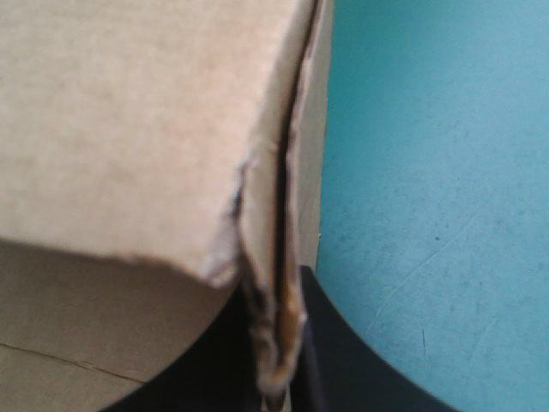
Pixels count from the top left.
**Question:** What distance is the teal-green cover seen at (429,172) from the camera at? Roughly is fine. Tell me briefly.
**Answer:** Looks like 0.26 meters.

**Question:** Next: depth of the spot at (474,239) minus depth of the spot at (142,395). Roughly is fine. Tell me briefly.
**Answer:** Close to 0.17 meters.

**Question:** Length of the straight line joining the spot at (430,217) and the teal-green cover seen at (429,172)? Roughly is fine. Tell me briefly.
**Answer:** About 0.03 meters, straight-line.

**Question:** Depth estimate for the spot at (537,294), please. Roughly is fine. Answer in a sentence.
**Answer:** It's roughly 0.22 meters from the lens.

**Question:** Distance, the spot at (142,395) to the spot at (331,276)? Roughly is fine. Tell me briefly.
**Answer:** 0.19 meters or so.

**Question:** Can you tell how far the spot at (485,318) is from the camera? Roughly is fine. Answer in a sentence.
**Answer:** The spot at (485,318) sits about 0.22 meters away.

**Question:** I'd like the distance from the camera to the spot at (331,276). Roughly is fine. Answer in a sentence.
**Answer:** I'd estimate 0.24 meters.

